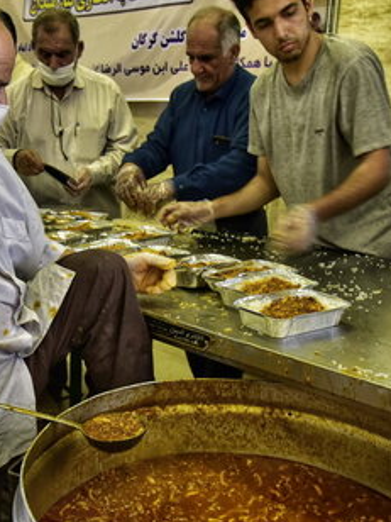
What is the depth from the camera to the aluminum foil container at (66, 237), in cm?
291.8
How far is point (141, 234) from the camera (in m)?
2.842
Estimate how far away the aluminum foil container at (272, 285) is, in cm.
207.4
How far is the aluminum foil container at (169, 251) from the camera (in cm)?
258.8
